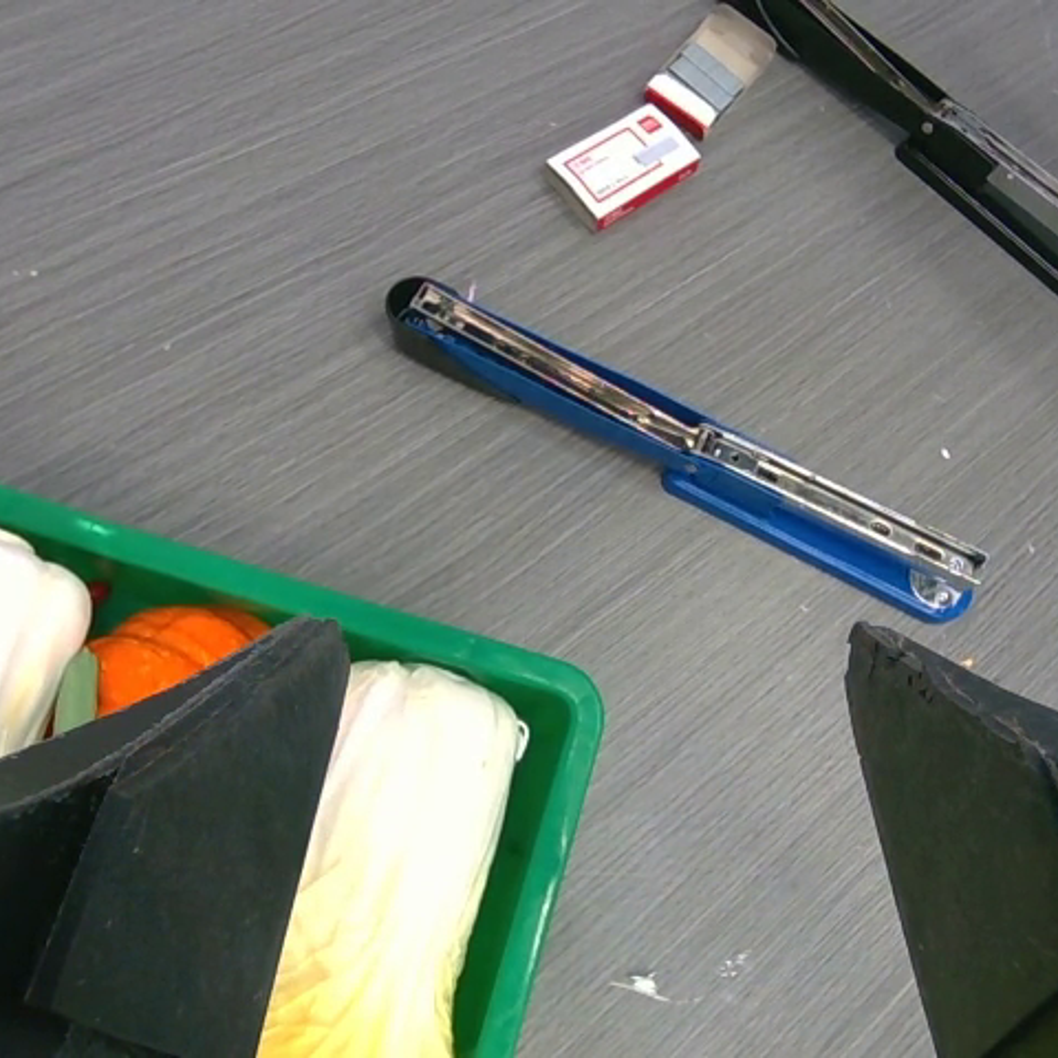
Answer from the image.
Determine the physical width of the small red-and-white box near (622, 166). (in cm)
4.1
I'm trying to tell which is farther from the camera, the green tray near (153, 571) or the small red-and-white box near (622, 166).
small red-and-white box
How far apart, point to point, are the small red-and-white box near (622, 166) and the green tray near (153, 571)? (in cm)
27.8
